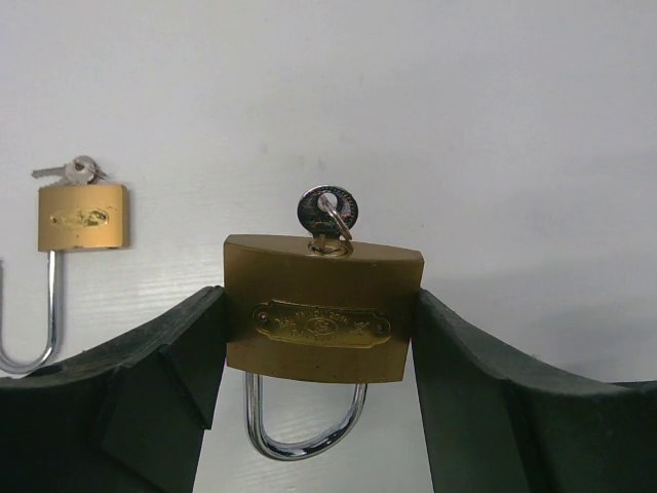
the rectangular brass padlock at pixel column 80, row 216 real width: 58 mm
